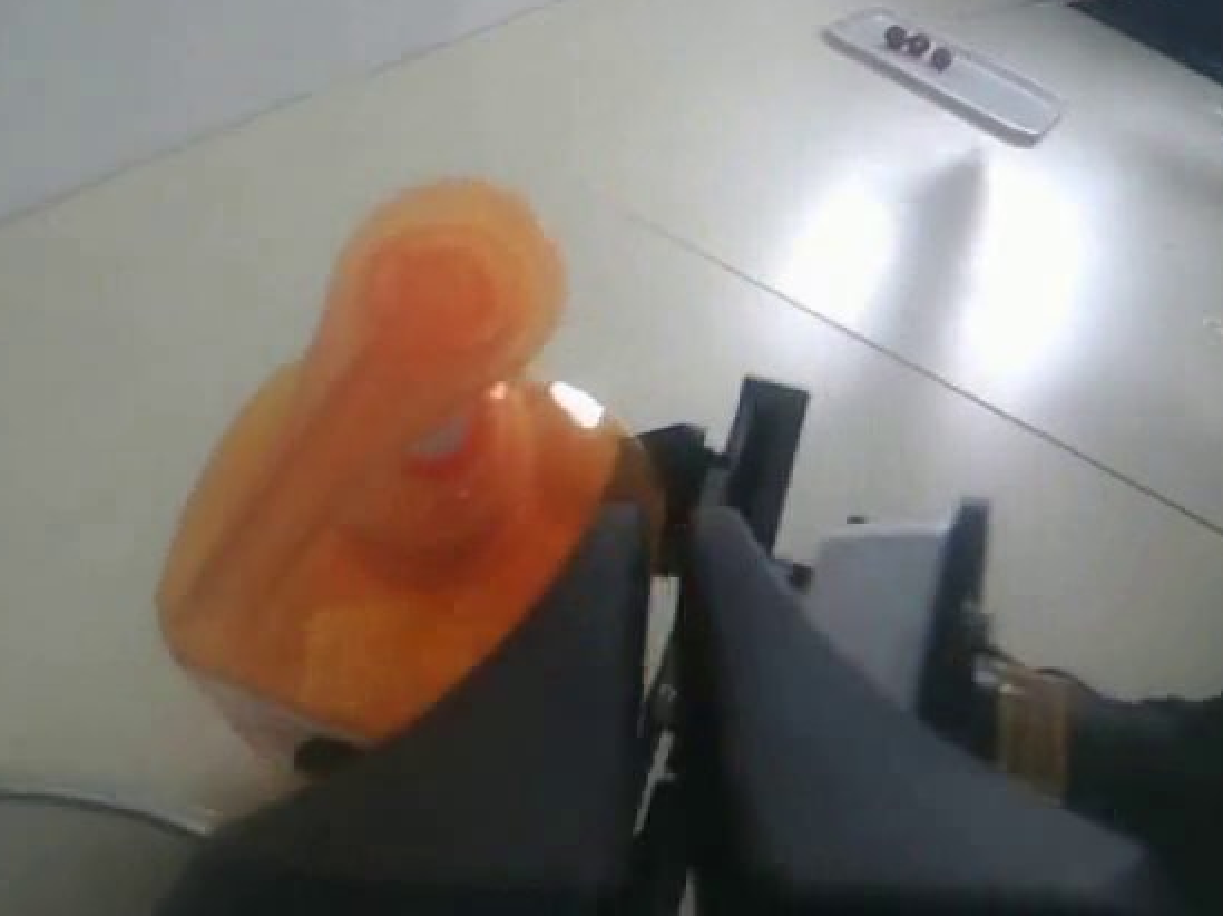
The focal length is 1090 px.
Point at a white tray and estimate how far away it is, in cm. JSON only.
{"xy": [1014, 108], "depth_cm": 111.5}
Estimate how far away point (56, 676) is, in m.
0.349
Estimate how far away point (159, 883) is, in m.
0.264
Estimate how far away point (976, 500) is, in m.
0.573
